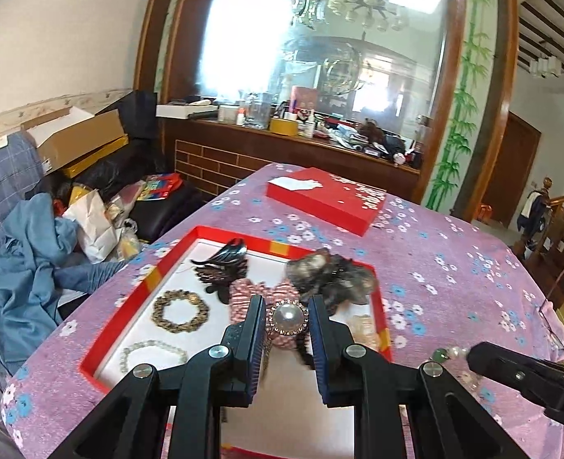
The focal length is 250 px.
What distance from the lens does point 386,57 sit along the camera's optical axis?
0.804 m

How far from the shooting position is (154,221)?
892mm

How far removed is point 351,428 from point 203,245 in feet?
0.985

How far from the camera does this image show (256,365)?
0.260 feet

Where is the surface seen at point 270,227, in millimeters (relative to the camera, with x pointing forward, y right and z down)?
(454, -21, -4)

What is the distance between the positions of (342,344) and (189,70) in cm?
144.1

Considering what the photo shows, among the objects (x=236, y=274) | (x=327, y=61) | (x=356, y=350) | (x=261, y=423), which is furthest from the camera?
(x=327, y=61)

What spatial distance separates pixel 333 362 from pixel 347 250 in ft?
1.213

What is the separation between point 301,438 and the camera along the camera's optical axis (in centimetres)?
15.3

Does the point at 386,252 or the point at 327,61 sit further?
the point at 327,61

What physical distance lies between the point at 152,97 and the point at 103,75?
0.443 m

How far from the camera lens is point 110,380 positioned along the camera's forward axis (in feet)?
0.510

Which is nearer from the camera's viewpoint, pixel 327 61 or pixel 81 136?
pixel 81 136

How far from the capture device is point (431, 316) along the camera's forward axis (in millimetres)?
309

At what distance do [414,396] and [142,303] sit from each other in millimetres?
263

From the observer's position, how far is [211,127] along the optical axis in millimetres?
998

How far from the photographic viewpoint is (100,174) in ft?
2.477

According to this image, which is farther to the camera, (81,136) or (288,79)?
(288,79)

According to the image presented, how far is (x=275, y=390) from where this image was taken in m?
0.190

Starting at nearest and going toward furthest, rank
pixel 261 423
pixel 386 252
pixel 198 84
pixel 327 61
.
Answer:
1. pixel 261 423
2. pixel 386 252
3. pixel 327 61
4. pixel 198 84

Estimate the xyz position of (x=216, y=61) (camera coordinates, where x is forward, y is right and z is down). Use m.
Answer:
(1.077, -0.344, -0.874)

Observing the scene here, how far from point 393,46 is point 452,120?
0.392 m

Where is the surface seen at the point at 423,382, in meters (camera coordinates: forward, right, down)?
(0.056, 0.042, 0.045)
